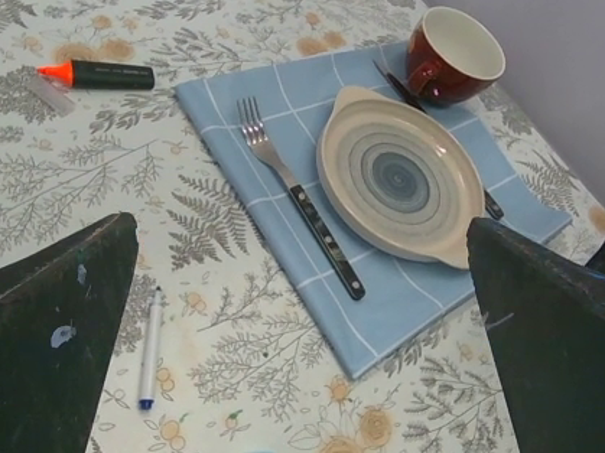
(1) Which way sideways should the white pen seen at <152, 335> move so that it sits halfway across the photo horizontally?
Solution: Right
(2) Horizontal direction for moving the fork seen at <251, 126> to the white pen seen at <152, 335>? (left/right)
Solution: Left
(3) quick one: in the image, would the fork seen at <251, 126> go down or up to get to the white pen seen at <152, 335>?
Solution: Down
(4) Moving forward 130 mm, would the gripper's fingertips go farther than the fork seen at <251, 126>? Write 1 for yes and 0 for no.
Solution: 0
